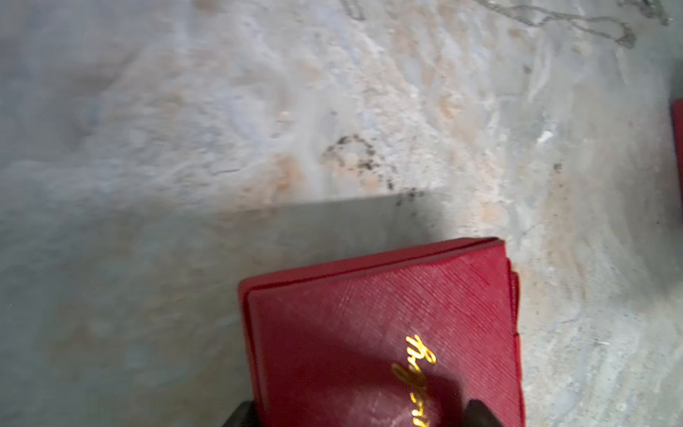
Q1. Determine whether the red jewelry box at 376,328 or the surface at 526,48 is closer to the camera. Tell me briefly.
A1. the red jewelry box at 376,328

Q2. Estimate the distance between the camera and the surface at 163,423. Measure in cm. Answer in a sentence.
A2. It's 9.7 centimeters away.

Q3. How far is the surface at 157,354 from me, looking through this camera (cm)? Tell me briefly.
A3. Somewhere near 9.8 centimeters.

